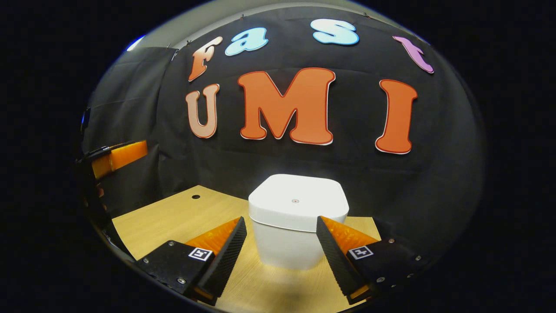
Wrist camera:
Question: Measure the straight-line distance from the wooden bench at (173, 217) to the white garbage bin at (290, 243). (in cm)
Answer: 56.3 cm

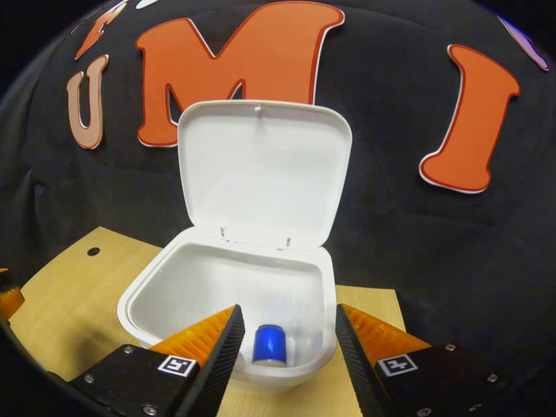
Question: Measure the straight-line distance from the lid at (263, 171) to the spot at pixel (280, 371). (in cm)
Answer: 21.2 cm

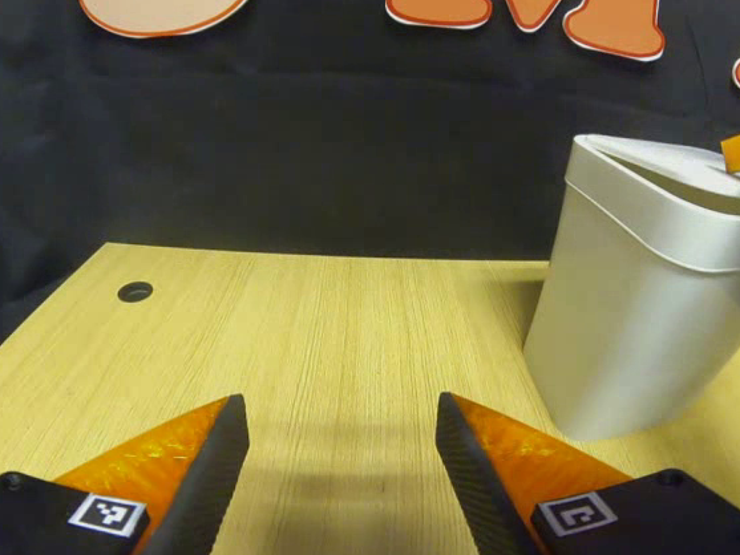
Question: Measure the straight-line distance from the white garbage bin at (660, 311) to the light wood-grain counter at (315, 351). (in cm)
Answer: 35.2 cm

